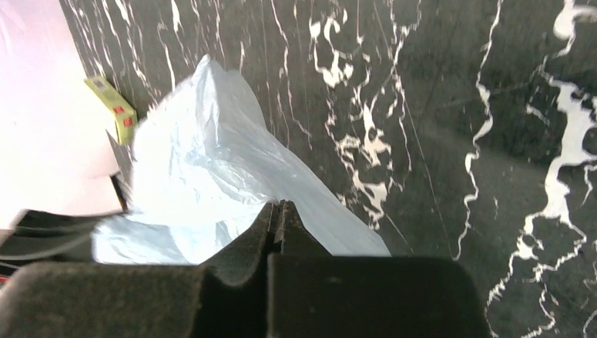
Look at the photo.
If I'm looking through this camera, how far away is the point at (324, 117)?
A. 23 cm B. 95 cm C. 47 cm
A
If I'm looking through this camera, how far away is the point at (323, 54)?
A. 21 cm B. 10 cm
A
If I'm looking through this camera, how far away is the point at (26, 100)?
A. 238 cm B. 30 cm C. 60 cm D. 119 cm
C
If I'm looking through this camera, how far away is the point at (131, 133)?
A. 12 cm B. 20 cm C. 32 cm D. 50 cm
D
